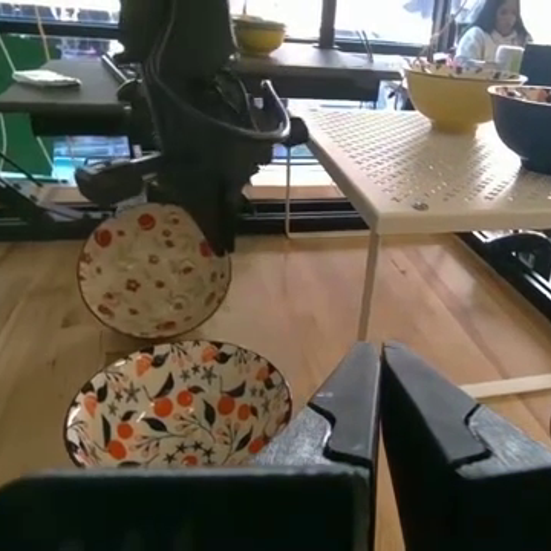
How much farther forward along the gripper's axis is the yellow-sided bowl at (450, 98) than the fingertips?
40 centimeters
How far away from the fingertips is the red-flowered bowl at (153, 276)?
36 centimeters
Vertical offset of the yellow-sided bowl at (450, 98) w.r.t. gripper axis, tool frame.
5 centimeters up
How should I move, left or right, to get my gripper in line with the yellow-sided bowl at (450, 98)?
Right
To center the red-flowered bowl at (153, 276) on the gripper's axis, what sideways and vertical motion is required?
17 centimeters left; 9 centimeters down
